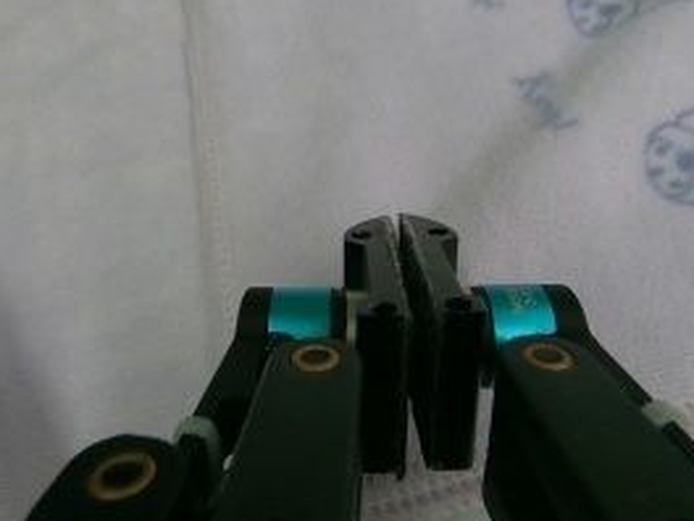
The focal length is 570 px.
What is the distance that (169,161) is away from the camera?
0.565 feet

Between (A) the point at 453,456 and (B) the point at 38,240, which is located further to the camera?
(B) the point at 38,240

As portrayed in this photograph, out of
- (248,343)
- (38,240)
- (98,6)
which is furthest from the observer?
(98,6)

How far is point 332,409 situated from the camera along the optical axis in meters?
0.063

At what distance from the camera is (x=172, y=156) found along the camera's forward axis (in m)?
0.173

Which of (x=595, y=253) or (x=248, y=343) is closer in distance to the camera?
(x=248, y=343)

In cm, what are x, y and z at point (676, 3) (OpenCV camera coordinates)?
(10.6, -8.2, 18.2)

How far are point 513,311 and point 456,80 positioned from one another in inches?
4.57

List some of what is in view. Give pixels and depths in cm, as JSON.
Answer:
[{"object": "towel", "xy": [411, 74], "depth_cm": 18.3}]

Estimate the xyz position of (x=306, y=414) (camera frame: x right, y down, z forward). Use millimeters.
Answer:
(-4, 17, 62)

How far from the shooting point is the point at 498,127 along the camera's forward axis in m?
0.176

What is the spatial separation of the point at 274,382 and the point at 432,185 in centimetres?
11.7

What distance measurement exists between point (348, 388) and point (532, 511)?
26mm

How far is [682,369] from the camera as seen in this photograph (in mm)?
147

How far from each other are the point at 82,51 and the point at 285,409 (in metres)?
0.164

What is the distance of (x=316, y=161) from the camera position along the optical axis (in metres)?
0.174

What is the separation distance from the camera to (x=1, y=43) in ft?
0.579

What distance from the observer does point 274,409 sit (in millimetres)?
63
